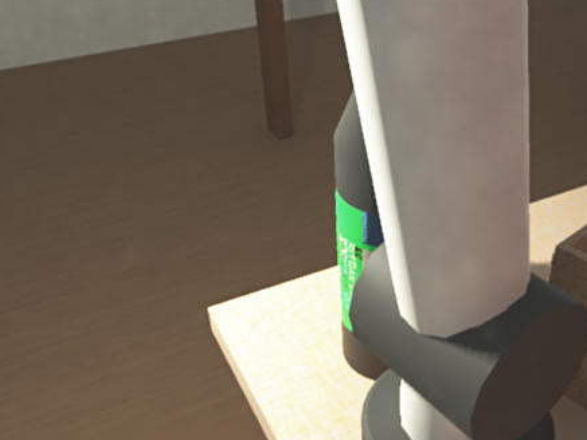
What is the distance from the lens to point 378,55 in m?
0.27

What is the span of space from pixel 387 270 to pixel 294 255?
154.8cm

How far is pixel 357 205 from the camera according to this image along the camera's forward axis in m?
0.45

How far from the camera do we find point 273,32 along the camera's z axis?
2.31m

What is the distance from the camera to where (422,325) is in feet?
1.21

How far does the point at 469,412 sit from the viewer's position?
13.87 inches

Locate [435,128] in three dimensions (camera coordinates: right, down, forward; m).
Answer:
(0.056, -0.036, 0.281)

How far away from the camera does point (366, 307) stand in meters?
0.41

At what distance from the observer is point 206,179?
91.52 inches

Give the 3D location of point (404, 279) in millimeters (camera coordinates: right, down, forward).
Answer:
(56, 30, 355)

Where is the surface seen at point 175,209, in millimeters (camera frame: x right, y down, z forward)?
(-358, -30, 2183)

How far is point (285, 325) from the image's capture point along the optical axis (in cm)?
58.8

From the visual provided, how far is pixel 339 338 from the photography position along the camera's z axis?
0.57m
